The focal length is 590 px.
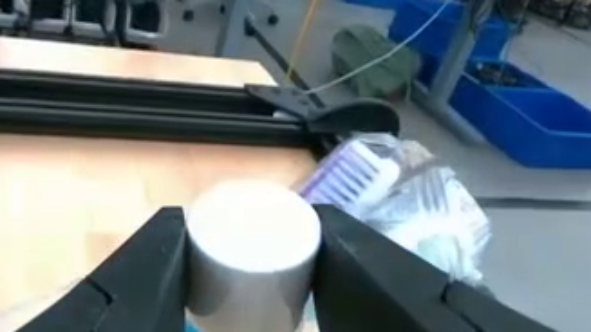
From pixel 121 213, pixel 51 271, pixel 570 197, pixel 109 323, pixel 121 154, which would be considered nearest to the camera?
pixel 109 323

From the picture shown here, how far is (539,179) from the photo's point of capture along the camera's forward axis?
2785mm

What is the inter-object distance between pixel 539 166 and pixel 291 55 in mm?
1296

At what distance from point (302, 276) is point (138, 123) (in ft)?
1.240

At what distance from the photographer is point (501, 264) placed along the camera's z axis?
2130 millimetres

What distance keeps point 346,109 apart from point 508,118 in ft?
8.261

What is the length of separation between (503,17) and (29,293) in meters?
3.166

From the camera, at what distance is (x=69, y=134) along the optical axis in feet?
1.400

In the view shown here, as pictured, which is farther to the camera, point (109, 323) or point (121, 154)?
point (121, 154)

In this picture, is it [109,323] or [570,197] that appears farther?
[570,197]

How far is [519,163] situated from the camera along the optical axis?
9.415ft

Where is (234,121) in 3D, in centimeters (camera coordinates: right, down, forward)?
(-5.3, -3.7, 49.0)

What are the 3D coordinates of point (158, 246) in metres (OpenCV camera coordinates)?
(-0.020, 0.012, 0.084)

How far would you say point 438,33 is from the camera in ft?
10.311

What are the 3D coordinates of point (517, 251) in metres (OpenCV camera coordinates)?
(0.757, 0.294, 2.227)

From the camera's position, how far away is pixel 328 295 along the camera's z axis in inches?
3.72

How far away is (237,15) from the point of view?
8.157ft

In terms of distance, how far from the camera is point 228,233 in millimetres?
93

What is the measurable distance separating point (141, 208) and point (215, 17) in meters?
3.031

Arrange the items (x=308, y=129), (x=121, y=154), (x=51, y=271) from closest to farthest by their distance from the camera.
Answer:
(x=51, y=271), (x=121, y=154), (x=308, y=129)

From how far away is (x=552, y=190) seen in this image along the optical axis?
2.732 metres

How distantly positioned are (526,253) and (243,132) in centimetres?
195.8

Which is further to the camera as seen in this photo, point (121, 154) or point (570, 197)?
point (570, 197)
